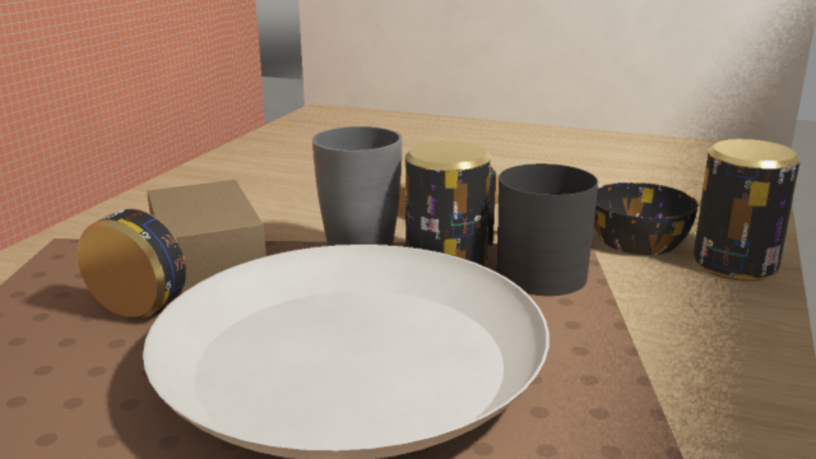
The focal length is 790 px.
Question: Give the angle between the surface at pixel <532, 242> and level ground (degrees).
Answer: 89°

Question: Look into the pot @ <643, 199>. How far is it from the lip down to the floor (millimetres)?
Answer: 38 mm

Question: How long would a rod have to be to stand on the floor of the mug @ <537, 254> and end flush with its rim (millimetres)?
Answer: 84 mm

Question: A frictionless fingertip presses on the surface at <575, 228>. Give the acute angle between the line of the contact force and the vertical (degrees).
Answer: 89°

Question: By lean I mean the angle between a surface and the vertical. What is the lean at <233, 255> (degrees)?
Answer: 0°

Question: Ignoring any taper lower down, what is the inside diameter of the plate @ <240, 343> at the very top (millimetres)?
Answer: 274 mm

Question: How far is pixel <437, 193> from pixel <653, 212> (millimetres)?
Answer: 272 mm

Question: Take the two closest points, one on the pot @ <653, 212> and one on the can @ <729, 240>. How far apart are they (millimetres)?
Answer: 6 mm

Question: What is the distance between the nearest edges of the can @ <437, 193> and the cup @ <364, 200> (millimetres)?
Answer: 5 mm

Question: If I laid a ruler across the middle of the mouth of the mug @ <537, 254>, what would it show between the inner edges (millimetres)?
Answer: 81 mm

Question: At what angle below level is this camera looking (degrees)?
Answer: 23°

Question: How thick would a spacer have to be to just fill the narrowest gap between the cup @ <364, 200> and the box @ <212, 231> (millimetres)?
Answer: 55 mm

